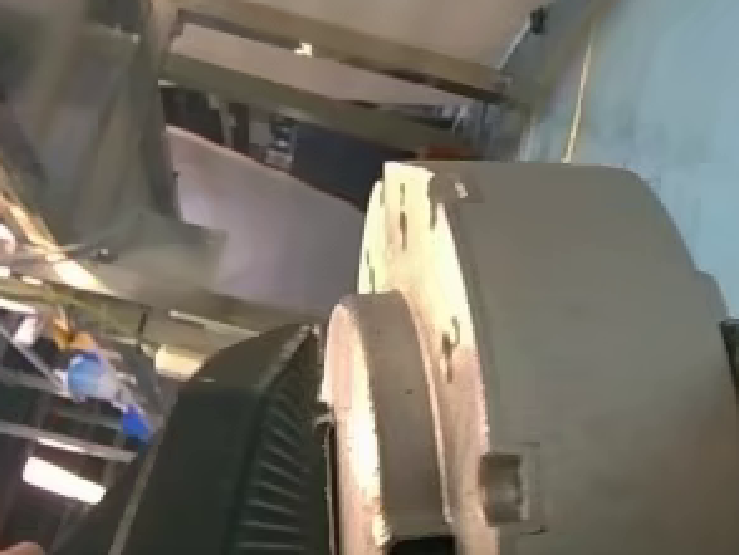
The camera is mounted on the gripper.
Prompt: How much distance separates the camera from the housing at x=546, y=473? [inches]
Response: roughly 3.3 in

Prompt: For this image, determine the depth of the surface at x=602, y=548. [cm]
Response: roughly 8.3 cm

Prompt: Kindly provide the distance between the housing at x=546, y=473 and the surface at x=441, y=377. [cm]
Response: roughly 1.7 cm

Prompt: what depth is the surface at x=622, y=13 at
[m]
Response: roughly 0.805 m

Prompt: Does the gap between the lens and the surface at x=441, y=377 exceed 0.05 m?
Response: yep

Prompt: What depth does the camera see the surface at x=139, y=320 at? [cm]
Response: roughly 106.1 cm

